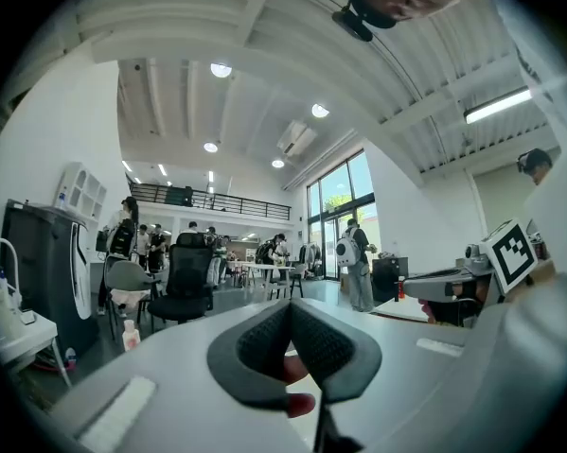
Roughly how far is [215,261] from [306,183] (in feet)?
16.64

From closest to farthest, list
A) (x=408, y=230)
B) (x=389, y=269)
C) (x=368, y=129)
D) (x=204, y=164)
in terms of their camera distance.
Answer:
1. (x=368, y=129)
2. (x=389, y=269)
3. (x=408, y=230)
4. (x=204, y=164)

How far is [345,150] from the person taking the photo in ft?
14.14

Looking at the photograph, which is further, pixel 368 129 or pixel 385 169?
pixel 385 169

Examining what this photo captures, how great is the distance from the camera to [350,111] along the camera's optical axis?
1143mm

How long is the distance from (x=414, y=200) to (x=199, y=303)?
162.52 inches

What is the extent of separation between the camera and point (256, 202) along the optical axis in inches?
260.60

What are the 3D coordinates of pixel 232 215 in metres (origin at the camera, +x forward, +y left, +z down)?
(5.811, 2.136, -0.476)

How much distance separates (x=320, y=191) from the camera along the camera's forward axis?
588.4 cm

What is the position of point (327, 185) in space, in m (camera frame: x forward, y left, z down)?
(5.583, -1.775, -1.682)

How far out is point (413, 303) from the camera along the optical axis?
0.84 m

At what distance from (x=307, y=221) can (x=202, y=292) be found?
17.959 feet

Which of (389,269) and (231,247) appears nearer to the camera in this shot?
(389,269)

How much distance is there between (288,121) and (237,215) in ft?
13.74

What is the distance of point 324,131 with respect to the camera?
476.9 cm

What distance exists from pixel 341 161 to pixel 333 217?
2170 millimetres

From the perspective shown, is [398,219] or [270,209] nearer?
[398,219]

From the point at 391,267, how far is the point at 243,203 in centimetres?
591.9

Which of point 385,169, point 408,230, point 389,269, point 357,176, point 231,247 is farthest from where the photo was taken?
point 231,247

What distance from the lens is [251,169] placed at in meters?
6.49

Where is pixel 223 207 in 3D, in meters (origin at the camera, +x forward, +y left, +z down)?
(6.143, 2.667, -0.848)

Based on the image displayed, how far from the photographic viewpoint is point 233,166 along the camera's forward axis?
6.10 meters

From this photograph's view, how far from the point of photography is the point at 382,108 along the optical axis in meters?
1.19
